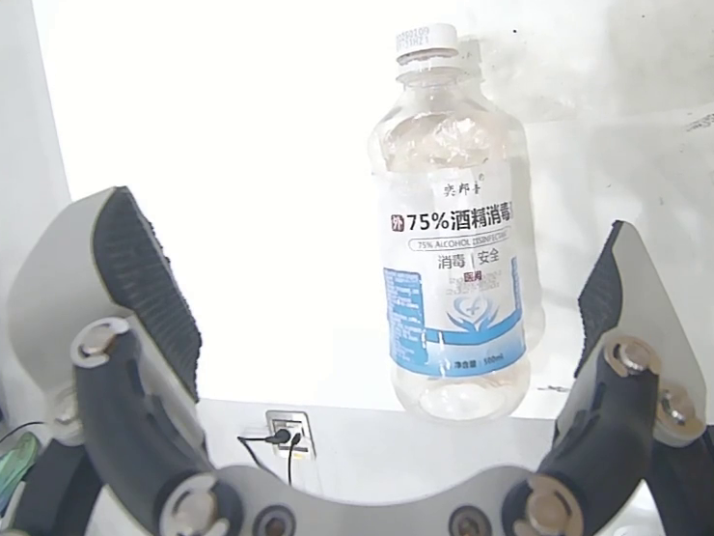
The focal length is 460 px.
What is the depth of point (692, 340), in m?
0.218
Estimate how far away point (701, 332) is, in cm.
21.5
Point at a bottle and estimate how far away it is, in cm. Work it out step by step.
Pixel: (448, 157)
Edge pixels: (435, 24), (474, 419)
Span in pixels = √((474 − 435)² + (419 − 24)²) = 397 px
True span ≈ 17.3 cm
Distance from the camera = focal length × true span ÷ span in pixels = 460 × 17.3 ÷ 397 = 20.0 cm
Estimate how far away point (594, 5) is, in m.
0.212
